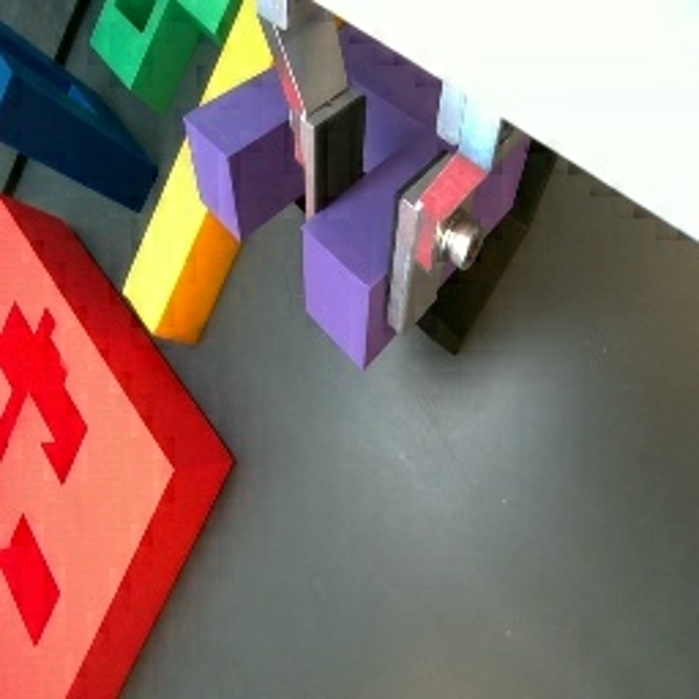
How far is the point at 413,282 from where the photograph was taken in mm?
130

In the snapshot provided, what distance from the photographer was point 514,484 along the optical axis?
0.668 ft

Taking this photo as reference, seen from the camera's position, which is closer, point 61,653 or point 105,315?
point 61,653

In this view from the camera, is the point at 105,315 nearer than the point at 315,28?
No

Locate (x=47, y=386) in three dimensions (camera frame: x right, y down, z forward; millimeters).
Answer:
(-210, 18, 303)

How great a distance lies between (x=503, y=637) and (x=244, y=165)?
199 mm

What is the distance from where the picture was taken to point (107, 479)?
24.0 cm

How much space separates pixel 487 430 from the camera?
211mm

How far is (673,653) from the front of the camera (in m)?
0.17

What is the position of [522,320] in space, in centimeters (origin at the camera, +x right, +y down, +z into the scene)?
(8.9, -1.2, 20.8)

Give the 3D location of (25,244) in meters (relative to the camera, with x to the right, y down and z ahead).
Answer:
(-0.215, -0.055, 0.289)

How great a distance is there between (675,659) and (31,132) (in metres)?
0.38

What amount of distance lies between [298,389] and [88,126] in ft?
0.60

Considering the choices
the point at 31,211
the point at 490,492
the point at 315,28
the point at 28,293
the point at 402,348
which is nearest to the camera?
the point at 315,28

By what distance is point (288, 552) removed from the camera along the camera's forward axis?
250 millimetres

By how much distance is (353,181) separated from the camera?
161 mm

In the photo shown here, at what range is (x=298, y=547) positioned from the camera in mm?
247

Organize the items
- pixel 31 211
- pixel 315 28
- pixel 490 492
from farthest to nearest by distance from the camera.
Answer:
pixel 31 211 > pixel 490 492 > pixel 315 28

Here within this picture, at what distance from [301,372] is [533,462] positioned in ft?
0.43

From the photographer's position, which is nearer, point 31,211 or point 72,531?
point 72,531

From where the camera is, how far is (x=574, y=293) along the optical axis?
19.9 centimetres

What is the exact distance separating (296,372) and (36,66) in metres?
0.25
